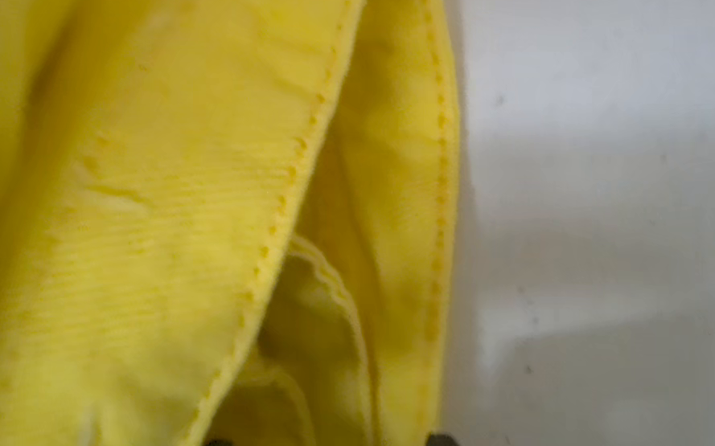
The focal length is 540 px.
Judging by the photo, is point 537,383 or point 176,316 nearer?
point 176,316

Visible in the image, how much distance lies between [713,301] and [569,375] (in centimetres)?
2.6

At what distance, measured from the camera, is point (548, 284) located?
0.10 metres

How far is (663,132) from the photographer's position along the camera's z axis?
0.10 metres

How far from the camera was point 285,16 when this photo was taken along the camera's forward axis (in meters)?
0.09

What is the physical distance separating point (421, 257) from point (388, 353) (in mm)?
18

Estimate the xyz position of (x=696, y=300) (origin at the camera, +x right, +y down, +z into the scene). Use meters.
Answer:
(0.057, 0.012, 0.097)

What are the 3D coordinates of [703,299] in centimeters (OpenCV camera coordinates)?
(5.7, 1.1, 9.7)

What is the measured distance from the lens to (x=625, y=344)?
101mm

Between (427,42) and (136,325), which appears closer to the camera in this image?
(136,325)

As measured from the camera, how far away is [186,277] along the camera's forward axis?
0.08m

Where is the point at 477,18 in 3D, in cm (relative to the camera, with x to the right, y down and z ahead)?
(2.4, -3.9, 10.8)

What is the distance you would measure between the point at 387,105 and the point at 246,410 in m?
0.06

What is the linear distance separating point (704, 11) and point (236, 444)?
10.9 cm

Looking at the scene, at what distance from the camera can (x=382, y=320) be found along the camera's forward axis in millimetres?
104

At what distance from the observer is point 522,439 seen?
0.349ft

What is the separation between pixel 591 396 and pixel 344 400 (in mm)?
44

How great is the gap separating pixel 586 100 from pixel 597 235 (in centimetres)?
2.3

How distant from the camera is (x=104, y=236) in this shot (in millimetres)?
76

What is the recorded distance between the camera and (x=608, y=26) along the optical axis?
10.0cm
